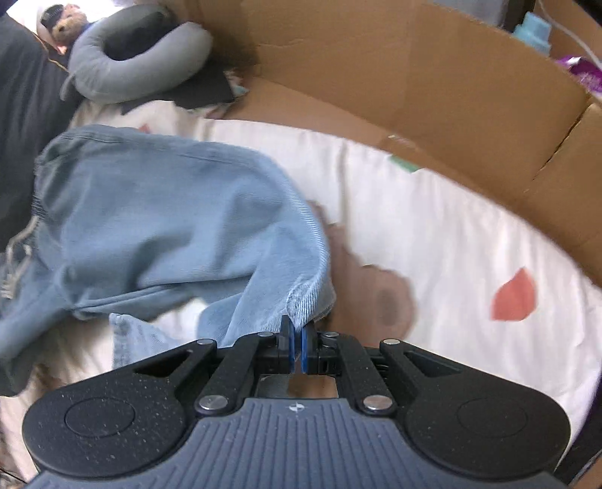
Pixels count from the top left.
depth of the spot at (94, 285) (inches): 12.0
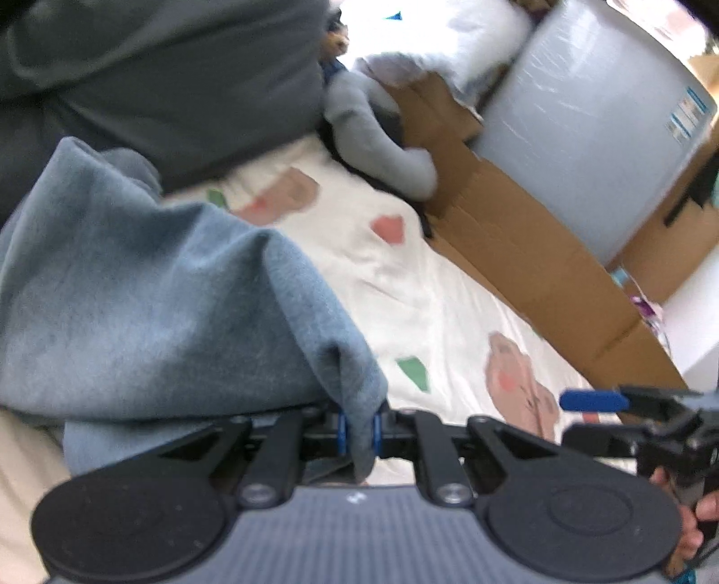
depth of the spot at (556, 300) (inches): 24.9
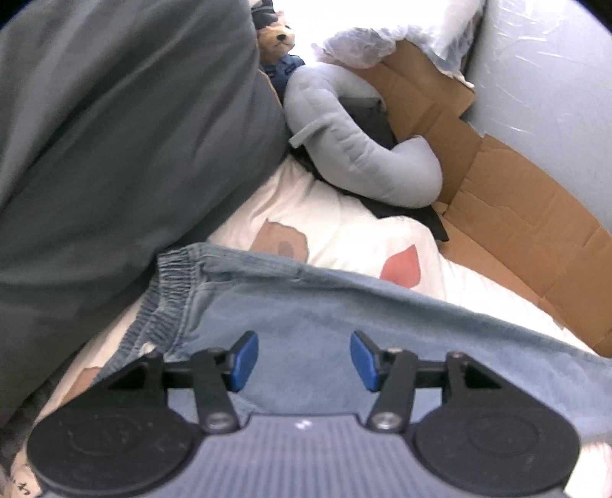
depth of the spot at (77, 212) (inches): 8.8
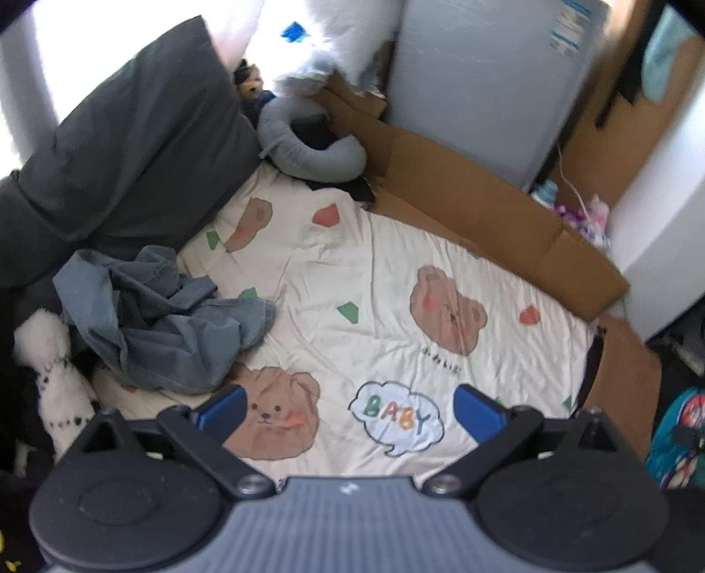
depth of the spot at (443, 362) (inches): 25.4
